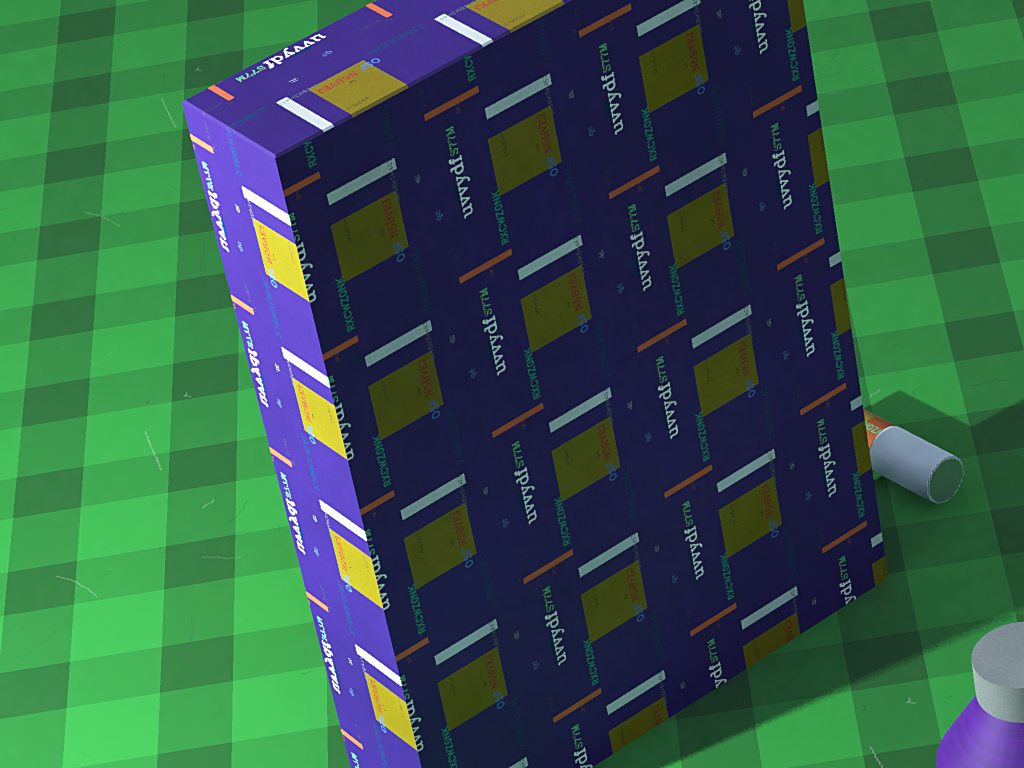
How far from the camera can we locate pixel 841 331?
1.33m

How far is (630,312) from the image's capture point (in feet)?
4.16

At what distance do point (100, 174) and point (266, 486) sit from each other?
25.7 cm

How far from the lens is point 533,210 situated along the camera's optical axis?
1227mm

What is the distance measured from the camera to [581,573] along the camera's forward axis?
1301 mm

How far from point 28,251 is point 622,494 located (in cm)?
44.9

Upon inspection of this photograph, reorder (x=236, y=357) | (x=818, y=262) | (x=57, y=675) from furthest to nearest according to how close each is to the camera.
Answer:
(x=236, y=357) → (x=57, y=675) → (x=818, y=262)

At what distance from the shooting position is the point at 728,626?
1354mm

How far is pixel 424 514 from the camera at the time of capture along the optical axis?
1248 mm

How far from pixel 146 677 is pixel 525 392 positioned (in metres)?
0.24

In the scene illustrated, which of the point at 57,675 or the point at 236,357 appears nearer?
the point at 57,675

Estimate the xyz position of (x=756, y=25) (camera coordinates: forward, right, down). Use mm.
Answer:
(1254, 76, -112)

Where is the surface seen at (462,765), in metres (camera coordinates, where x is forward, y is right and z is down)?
(1.301, -0.016, 0.124)

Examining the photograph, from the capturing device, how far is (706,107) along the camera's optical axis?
1.25 metres

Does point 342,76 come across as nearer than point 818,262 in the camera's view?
Yes

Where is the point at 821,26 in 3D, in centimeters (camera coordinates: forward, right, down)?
(170.9, 13.2, -15.2)

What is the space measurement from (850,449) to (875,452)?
0.08 metres

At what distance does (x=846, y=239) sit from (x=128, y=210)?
0.31 meters

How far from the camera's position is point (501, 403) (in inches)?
49.21

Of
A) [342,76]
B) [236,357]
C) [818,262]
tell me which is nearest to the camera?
[342,76]

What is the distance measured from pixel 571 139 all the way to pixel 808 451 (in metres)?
0.17

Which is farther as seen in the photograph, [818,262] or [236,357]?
[236,357]

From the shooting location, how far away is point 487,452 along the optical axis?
125.4cm
